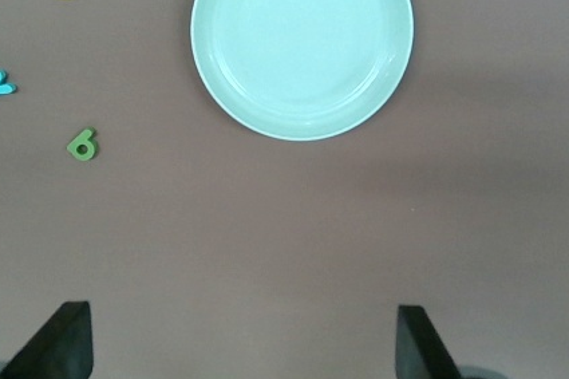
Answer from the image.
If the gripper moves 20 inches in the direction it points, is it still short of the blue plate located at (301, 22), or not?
Nope
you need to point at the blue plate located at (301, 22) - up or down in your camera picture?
Up
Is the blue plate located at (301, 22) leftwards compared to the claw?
Nope
